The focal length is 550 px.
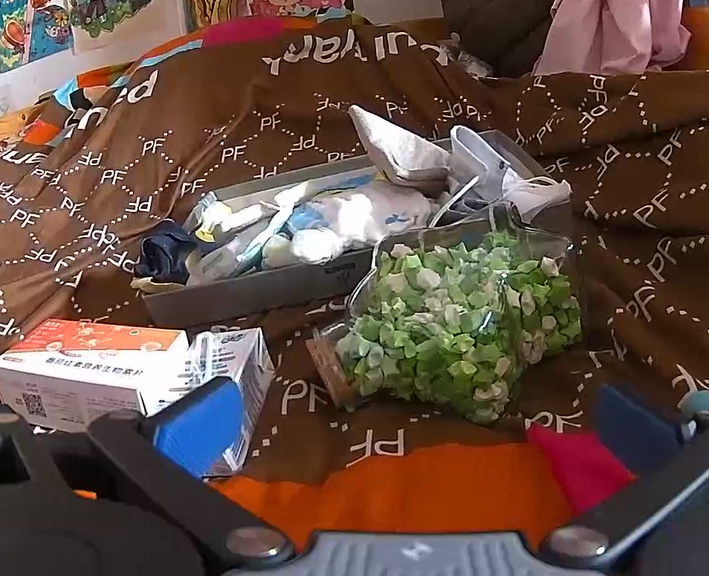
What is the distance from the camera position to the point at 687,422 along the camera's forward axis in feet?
0.26

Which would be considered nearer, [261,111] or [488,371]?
[488,371]

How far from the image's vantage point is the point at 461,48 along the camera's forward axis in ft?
3.03

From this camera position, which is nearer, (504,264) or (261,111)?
(504,264)

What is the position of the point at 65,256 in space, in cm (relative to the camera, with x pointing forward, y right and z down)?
(57.1, -33.4, -3.1)

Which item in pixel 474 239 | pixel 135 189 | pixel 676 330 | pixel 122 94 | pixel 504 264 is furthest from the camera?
pixel 122 94

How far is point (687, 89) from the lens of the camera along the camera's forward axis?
357mm

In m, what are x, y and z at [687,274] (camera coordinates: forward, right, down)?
(0.304, 0.210, -0.006)

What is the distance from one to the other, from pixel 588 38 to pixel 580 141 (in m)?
0.18

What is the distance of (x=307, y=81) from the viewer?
76.4 centimetres

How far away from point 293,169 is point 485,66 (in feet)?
1.37

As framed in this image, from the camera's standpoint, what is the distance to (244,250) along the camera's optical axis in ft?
1.33

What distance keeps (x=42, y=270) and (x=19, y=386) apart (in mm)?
259

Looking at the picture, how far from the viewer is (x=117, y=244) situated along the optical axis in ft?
1.96

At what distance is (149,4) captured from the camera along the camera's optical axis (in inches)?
45.12

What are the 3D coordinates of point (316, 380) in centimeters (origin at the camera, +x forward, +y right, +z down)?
(34.5, -2.4, 5.8)

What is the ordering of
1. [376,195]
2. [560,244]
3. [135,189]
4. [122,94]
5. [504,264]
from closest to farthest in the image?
1. [560,244]
2. [504,264]
3. [376,195]
4. [135,189]
5. [122,94]

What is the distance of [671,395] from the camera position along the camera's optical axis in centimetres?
21.7

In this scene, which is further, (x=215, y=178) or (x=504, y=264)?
(x=215, y=178)

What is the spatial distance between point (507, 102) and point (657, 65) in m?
0.20

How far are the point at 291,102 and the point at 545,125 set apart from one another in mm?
360

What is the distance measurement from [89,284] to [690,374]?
1.698ft

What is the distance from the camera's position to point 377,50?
2.545 ft
